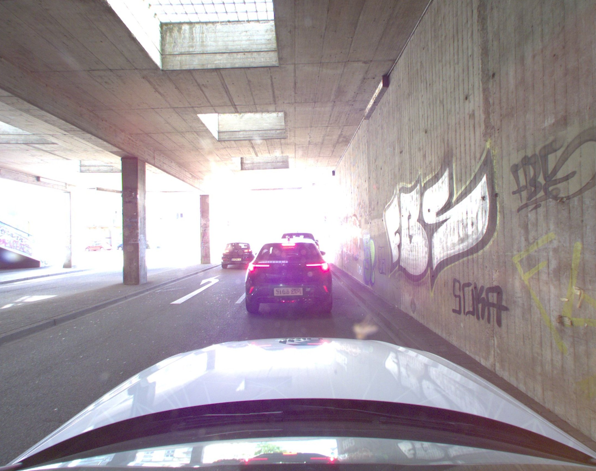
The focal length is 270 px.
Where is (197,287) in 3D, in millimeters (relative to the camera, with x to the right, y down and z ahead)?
(-3173, 1631, 8404)

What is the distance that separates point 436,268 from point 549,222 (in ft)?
5.94

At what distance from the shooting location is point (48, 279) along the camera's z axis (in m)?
11.5

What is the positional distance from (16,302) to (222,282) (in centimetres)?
519

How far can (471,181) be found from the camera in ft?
10.1

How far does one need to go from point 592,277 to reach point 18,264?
22928 mm

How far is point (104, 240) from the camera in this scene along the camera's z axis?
4840 centimetres

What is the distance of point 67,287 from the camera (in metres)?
8.86

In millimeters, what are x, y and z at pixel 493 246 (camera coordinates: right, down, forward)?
(2033, 118, 2771)

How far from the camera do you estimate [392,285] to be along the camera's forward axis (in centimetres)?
572

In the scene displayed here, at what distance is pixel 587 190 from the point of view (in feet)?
6.18

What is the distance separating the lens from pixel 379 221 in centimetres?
656

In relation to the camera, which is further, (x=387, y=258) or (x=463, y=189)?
(x=387, y=258)

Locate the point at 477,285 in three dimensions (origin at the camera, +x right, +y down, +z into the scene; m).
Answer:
(2.04, 0.56, 3.04)

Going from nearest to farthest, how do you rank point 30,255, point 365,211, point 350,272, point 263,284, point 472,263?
point 472,263, point 263,284, point 365,211, point 350,272, point 30,255

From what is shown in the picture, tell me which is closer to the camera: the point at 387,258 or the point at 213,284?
the point at 387,258

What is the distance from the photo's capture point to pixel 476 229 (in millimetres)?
3009

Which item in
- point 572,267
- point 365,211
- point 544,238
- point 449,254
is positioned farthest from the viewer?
point 365,211

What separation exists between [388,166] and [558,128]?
12.5 feet

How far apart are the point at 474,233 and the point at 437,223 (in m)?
0.79

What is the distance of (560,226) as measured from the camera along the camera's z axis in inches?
81.4

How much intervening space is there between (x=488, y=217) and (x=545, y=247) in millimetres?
681
